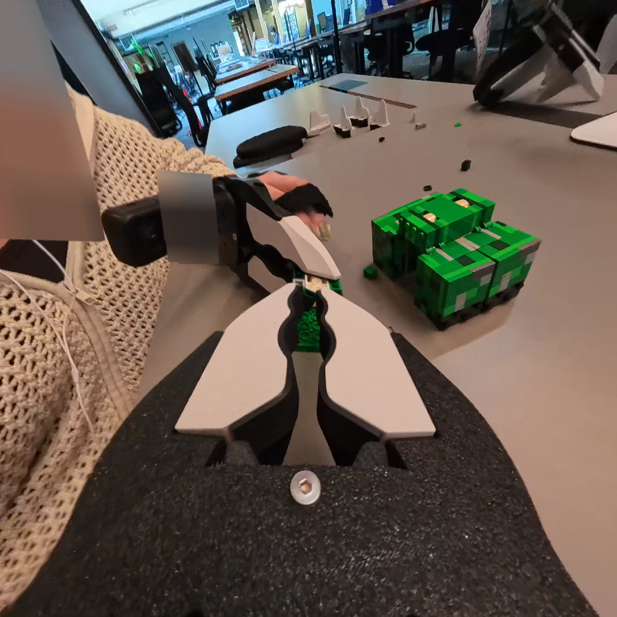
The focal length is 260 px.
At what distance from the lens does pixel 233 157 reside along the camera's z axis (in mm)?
758

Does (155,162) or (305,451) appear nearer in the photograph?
(305,451)

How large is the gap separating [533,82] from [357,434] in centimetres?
74.2

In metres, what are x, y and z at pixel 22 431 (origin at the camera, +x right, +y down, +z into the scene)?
(-0.185, 0.079, 0.167)

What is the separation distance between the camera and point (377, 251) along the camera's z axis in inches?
9.37

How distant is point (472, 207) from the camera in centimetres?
17.5

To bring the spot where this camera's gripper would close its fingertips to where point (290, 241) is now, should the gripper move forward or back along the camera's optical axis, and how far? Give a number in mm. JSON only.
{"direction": "forward", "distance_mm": 33}

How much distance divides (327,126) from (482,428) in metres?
0.84

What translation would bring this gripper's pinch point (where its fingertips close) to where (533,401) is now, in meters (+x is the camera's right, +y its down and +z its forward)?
(0.128, 0.063, 0.004)

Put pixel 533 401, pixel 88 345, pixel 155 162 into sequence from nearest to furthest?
pixel 533 401 → pixel 88 345 → pixel 155 162

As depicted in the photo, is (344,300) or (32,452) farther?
(32,452)

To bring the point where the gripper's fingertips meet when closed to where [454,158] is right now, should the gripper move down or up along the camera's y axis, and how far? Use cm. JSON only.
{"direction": "up", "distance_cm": 20.2}

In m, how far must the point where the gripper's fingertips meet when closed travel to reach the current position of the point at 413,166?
0.35

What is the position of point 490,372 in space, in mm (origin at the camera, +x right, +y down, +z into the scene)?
(115, 40, 163)

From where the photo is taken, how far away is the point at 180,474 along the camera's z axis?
5.5 cm

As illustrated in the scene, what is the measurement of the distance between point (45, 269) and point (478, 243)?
0.32m

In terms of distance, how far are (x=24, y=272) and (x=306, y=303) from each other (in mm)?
204

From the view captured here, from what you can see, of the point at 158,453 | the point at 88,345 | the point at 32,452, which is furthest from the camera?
the point at 88,345

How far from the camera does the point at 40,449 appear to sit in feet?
0.60

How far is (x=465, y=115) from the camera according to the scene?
1.510 feet

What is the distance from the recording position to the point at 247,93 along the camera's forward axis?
2.29m

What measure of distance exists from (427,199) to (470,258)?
3.40 inches

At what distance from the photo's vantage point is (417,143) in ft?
1.42

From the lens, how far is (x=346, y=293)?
0.24 metres

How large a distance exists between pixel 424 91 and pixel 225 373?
38.64 inches

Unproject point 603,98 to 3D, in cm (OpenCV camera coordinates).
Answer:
(42.7, -30.5, 37.5)
